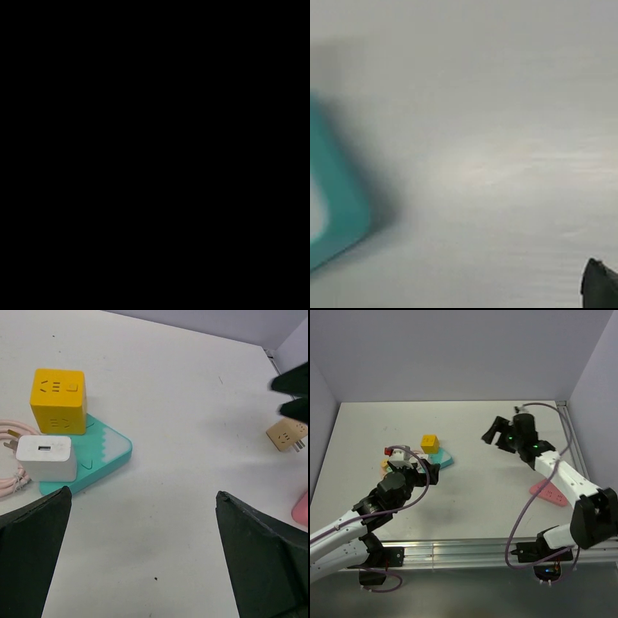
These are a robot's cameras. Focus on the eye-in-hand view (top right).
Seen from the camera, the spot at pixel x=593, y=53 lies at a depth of 0.31 m.
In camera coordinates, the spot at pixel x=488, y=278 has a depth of 0.33 m.
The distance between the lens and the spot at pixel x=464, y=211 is 0.35 m.
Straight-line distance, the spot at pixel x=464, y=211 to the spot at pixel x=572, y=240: 0.07 m.
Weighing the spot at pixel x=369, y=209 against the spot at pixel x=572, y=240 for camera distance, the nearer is the spot at pixel x=572, y=240.
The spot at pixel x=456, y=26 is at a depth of 0.36 m.
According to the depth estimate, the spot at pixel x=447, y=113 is 0.36 m from the camera.
